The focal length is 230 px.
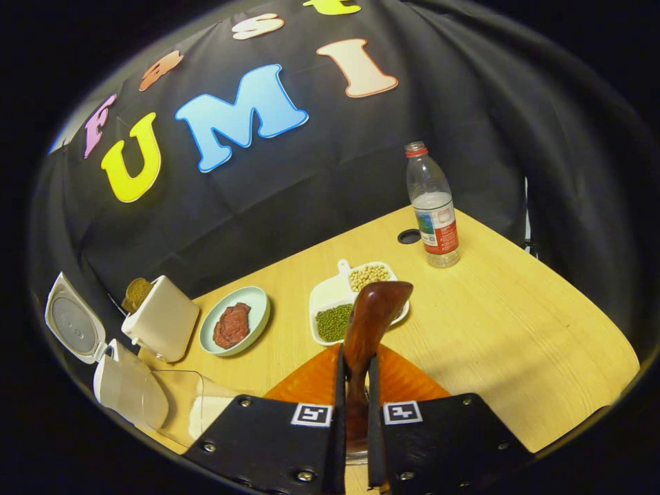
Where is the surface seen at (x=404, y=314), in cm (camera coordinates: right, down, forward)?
(9.5, 9.9, 26.4)

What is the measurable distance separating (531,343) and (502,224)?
530 millimetres

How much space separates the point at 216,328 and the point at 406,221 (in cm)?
51.9

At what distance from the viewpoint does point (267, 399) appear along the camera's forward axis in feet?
0.218

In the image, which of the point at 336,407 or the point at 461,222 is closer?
the point at 336,407

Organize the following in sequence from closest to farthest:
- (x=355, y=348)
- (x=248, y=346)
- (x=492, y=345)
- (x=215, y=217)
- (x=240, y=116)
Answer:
(x=355, y=348), (x=492, y=345), (x=248, y=346), (x=240, y=116), (x=215, y=217)

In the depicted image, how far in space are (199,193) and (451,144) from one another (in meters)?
0.755

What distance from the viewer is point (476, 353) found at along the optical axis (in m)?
0.176

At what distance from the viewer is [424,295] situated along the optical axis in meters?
0.286

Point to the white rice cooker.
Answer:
[123, 388]

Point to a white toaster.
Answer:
[161,319]

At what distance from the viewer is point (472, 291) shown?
249 mm

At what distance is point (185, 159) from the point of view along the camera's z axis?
1.688 feet

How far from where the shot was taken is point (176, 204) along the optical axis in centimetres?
57.8

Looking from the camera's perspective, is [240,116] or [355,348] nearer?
[355,348]

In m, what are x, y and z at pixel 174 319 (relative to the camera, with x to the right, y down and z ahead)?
(-0.410, 0.203, 0.439)

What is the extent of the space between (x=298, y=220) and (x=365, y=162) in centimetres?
26.4

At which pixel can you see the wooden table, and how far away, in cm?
(518, 330), 16.4 cm

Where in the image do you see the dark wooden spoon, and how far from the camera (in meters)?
(372, 316), 0.094 meters

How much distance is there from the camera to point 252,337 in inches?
13.93

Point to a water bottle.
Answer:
(432, 206)

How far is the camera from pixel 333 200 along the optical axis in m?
0.609
